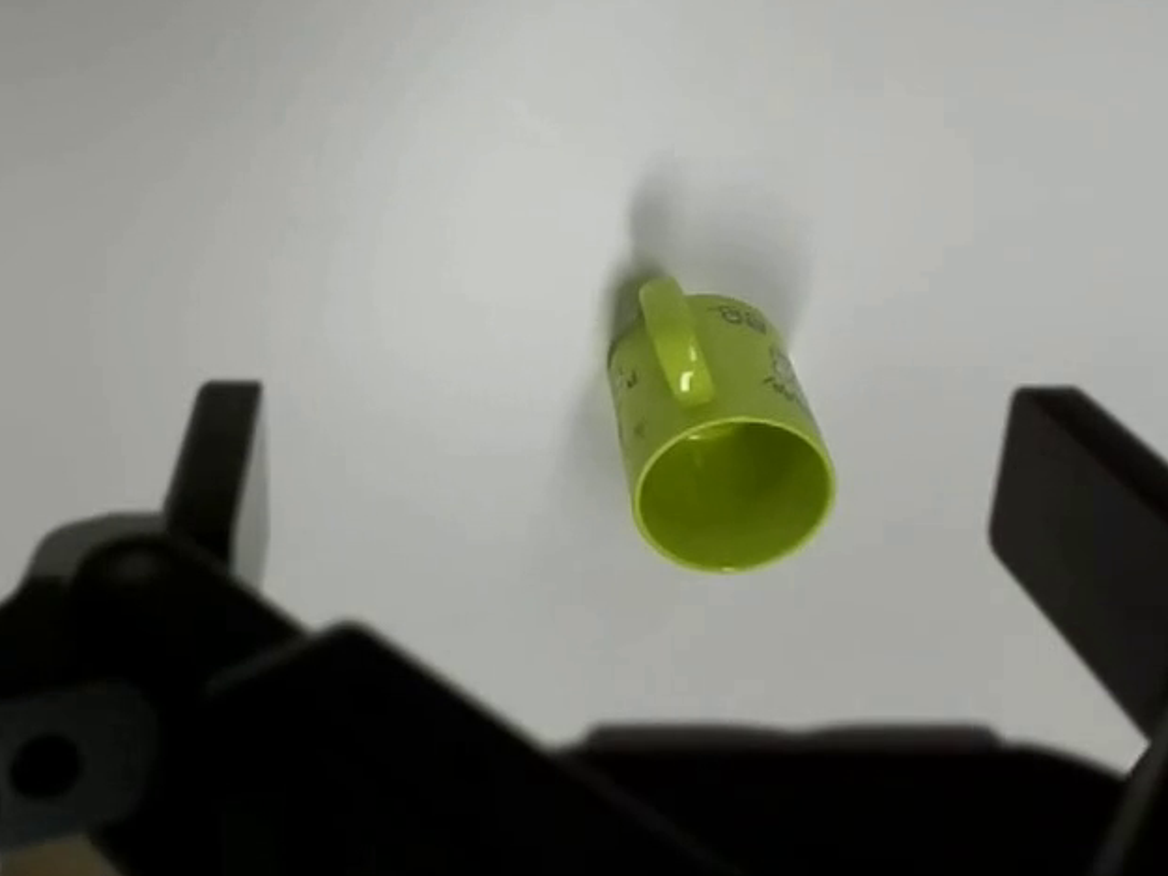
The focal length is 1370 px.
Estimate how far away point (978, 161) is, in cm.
60.0
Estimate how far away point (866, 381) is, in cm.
66.5
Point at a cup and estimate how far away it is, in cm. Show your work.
Pixel: (727, 464)
Endpoints: (697, 295), (747, 569)
Span in pixels = √((747 - 697)² + (569 - 295)²) = 279 px
Actual span ≈ 12.3 cm
Distance from the camera = focal length × actual span / span in pixels = 1370 × 12.3 / 279 = 60.4 cm
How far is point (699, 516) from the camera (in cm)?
62.2
